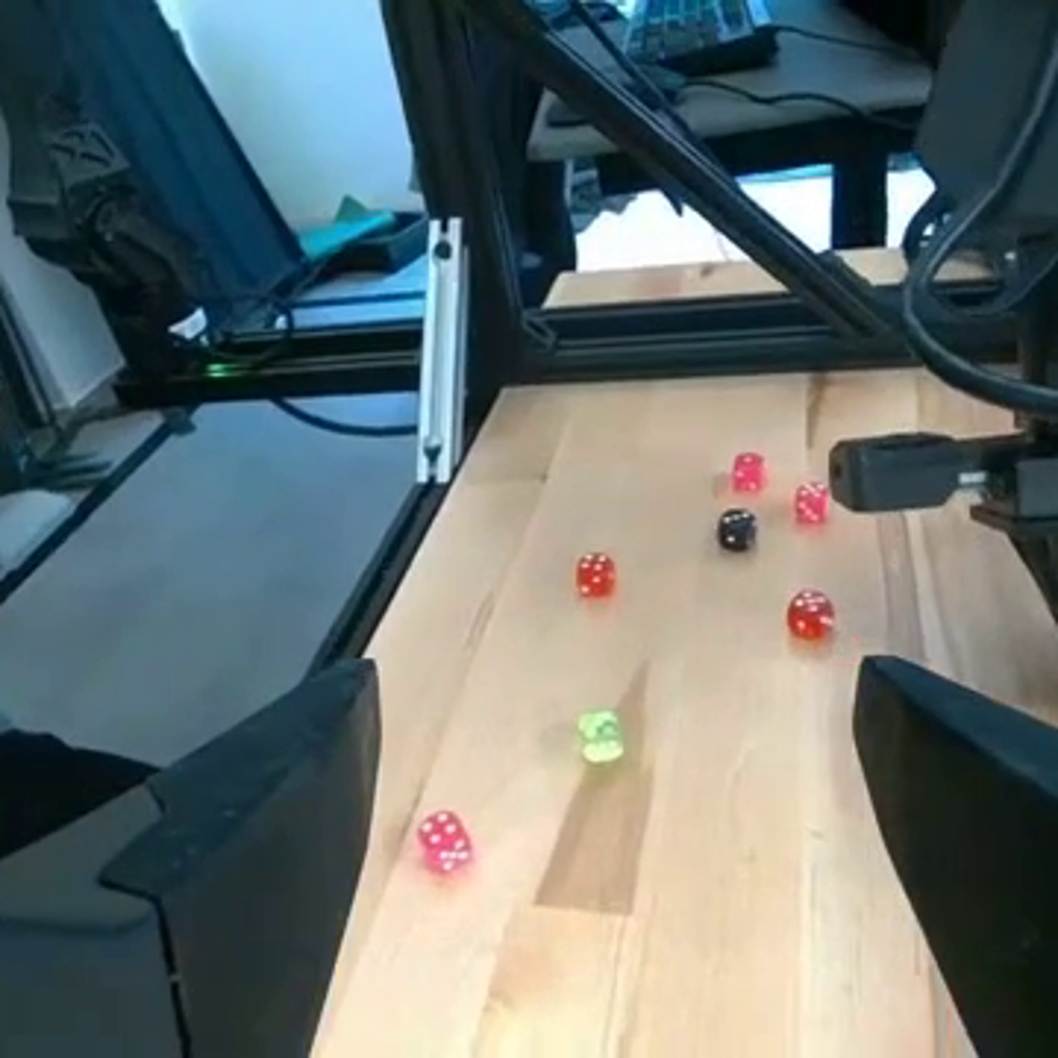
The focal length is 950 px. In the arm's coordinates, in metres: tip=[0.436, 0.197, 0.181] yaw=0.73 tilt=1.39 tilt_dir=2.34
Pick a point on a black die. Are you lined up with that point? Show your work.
Black die: at (736, 524)
Where the gripper would land if it went straight down: below the image
Error right in the image ≈ 0.045 m
Error up in the image ≈ 0.275 m
Image right, in the arm's axes = (cos(yaw), sin(yaw)) = (cos(0.73), sin(0.73)) = (0.745, 0.667)
Image up, in the arm's axes = (-sin(yaw), cos(yaw)) = (-0.667, 0.745)
Move = error right × image right + error up × image up = 0.045 × (0.745, 0.667) + 0.275 × (-0.667, 0.745) = (-0.150, 0.235) m
Goal = tip + move = (0.436, 0.197) + (-0.150, 0.235) = (0.286, 0.432) m
Distance to move = √((-0.150)² + 0.235²) = 0.279 m
Lined up (within 0.02 m)? 0.279 ≥ 0.02, so no
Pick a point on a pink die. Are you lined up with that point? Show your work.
Pink die: at (806, 504)
Where the gripper would land if it went straight down: below the image
Error right in the image ≈ 0.080 m
Error up in the image ≈ 0.290 m
Image right, in the arm's axes = (cos(yaw), sin(yaw)) = (cos(0.73), sin(0.73)) = (0.745, 0.667)
Image up, in the arm's axes = (-sin(yaw), cos(yaw)) = (-0.667, 0.745)
Move = error right × image right + error up × image up = 0.080 × (0.745, 0.667) + 0.290 × (-0.667, 0.745) = (-0.134, 0.269) m
Goal = tip + move = (0.436, 0.197) + (-0.134, 0.269) = (0.302, 0.466) m
Distance to move = √((-0.134)² + 0.269²) = 0.301 m
Lined up (within 0.02 m)? 0.301 ≥ 0.02, so no
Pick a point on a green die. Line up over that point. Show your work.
Green die: at (598, 724)
Where the gripper would land if it went straight down: below the image
Error right in the image ≈ -0.023 m
Error up in the image ≈ 0.171 m
Image right, in the arm's axes = (cos(yaw), sin(yaw)) = (cos(0.73), sin(0.73)) = (0.745, 0.667)
Image up, in the arm's axes = (-sin(yaw), cos(yaw)) = (-0.667, 0.745)
Move = error right × image right + error up × image up = -0.023 × (0.745, 0.667) + 0.171 × (-0.667, 0.745) = (-0.131, 0.112) m
Goal = tip + move = (0.436, 0.197) + (-0.131, 0.112) = (0.305, 0.309) m
Distance to move = √((-0.131)² + 0.112²) = 0.172 m
Lined up before the move (within 0.02 m)? 0.172 ≥ 0.02, so no
